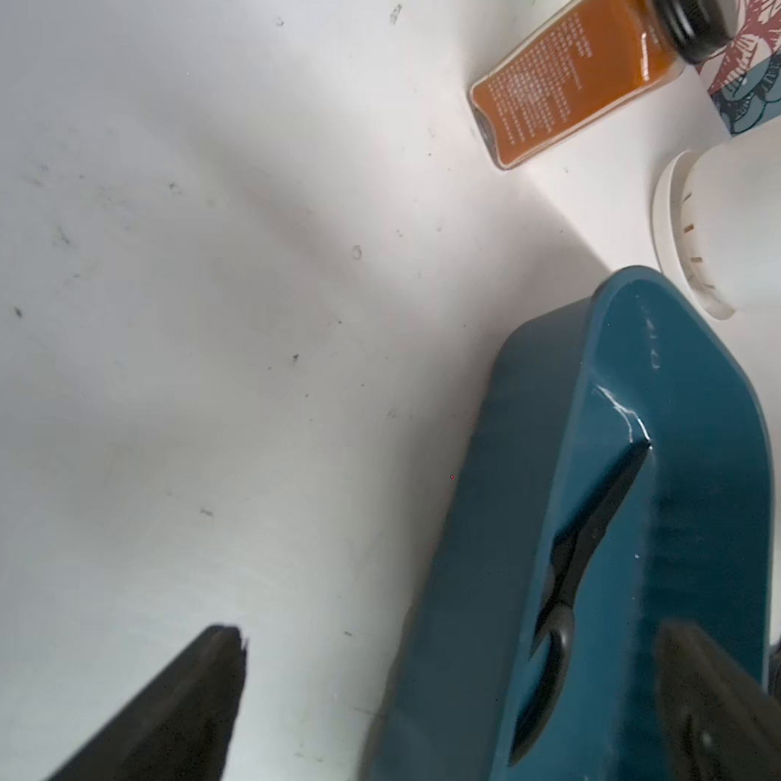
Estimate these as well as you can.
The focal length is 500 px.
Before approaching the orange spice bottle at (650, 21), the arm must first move 7.3 cm to the right and 10.9 cm up.
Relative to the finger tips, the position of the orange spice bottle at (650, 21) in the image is higher.
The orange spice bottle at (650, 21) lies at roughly 18.4 cm from the camera.
